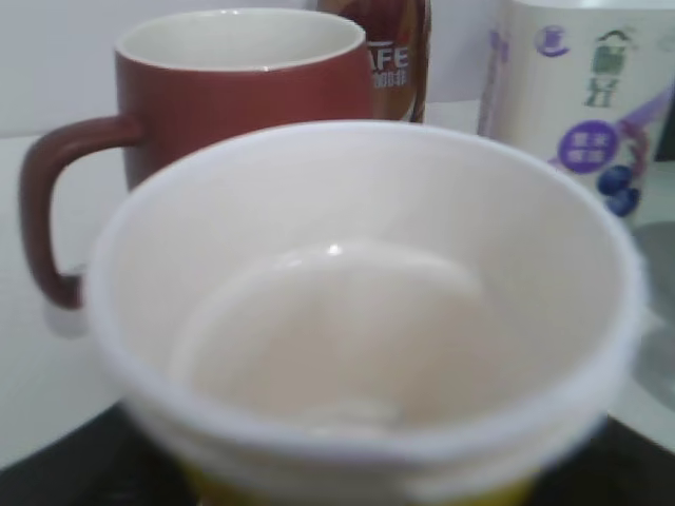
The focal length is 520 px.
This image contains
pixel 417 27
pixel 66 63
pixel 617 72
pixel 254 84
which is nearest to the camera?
pixel 254 84

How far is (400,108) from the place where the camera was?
0.248 meters

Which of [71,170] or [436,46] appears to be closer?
[71,170]

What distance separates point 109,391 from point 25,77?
226 mm

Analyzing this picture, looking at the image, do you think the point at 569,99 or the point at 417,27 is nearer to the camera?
the point at 569,99

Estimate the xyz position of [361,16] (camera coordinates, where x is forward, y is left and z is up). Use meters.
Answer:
(0.229, -0.010, 0.096)

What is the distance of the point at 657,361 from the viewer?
156 millimetres

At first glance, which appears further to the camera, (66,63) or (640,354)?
(66,63)

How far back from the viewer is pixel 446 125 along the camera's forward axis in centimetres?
32.4

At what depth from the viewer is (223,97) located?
13.3cm

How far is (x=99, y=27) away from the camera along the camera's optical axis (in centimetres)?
29.1

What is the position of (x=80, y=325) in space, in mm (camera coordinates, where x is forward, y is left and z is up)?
(171, 84, -29)

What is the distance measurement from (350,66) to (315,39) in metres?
0.046

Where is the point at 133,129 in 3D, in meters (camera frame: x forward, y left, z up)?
(0.145, 0.057, 0.030)

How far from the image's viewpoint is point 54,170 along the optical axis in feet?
0.440

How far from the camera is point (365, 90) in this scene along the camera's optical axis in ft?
0.523

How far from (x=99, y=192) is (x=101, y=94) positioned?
0.310 ft

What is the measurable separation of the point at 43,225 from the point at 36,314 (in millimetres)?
53

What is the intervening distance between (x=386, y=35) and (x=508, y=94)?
0.248 feet

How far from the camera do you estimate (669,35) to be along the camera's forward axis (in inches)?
6.25

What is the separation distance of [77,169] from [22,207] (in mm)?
139

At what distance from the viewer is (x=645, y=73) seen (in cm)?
16.4

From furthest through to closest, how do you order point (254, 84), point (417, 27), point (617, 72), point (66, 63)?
point (66, 63) > point (417, 27) > point (617, 72) > point (254, 84)
